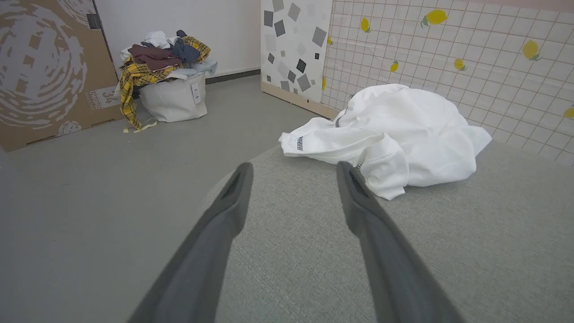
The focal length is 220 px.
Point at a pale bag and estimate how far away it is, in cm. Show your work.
Pixel: (174, 101)
Edges: (143, 106), (205, 95)
Size in pixels = √((205 - 143)² + (106 - 95)²) = 63 px
Physical size ≈ 34.5 cm
Distance from the camera = focal length × physical size / size in pixels = 220 × 34.5 / 63 = 120.5 cm
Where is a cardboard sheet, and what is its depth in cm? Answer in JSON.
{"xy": [45, 67], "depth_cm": 97.6}
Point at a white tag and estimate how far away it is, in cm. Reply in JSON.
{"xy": [196, 92], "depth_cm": 123.8}
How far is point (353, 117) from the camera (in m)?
0.375
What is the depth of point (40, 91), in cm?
100.5
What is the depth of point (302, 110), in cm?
145.7
